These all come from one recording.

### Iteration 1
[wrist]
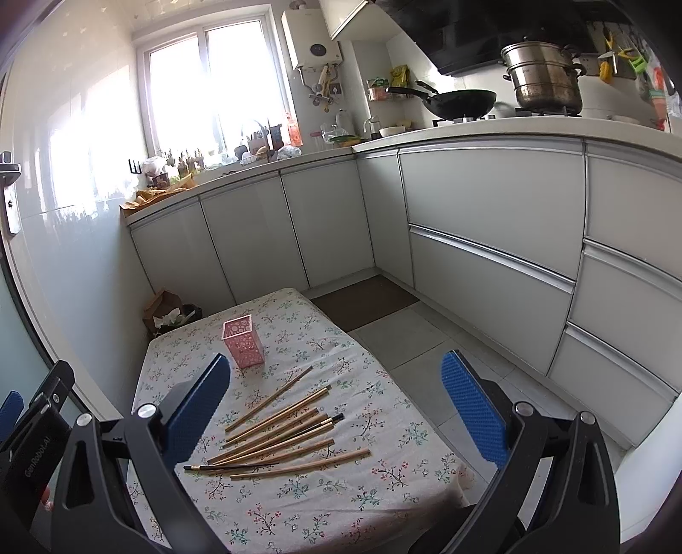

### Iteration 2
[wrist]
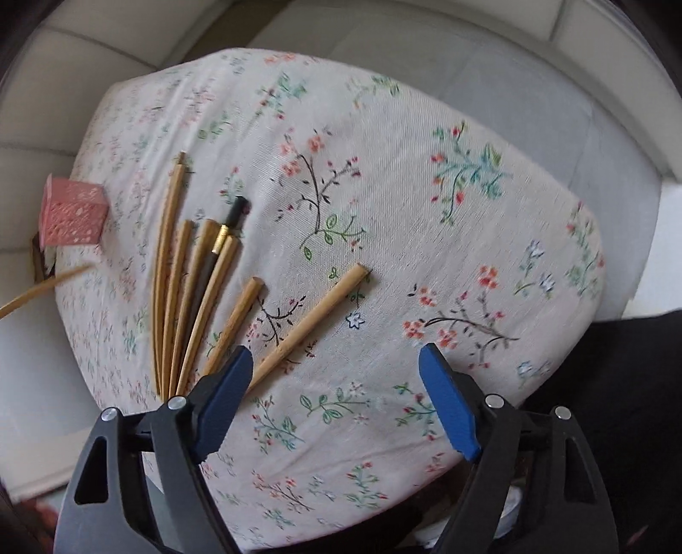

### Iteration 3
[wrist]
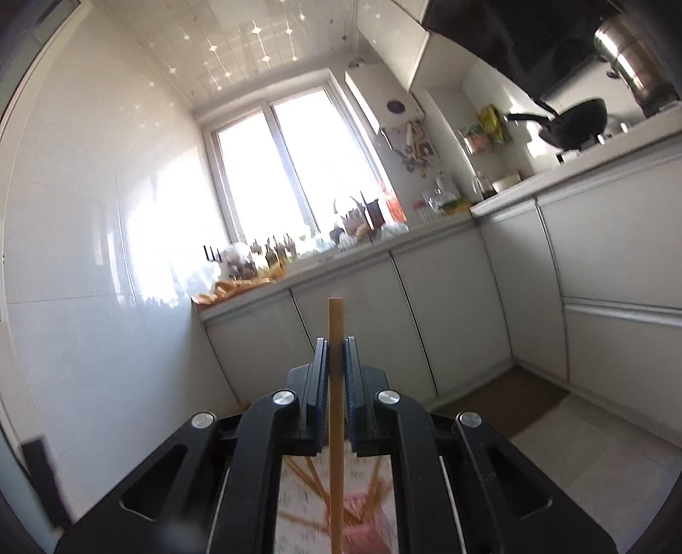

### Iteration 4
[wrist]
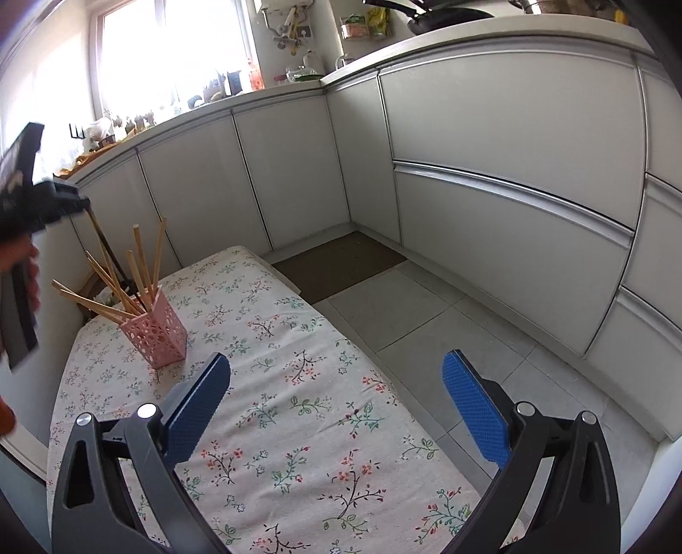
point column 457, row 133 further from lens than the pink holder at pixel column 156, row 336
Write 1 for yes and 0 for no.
1

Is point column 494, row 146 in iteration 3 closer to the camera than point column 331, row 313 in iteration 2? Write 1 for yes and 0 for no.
0

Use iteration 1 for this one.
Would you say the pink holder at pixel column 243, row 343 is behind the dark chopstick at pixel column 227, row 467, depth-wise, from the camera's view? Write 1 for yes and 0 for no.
1

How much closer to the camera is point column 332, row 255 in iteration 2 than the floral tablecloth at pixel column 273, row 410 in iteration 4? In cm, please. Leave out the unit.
11.7

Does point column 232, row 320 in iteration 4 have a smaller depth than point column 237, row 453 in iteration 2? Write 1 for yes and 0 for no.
0

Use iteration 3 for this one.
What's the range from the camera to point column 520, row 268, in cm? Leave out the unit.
77.4

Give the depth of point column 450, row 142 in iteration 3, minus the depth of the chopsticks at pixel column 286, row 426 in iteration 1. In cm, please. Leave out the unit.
85.9

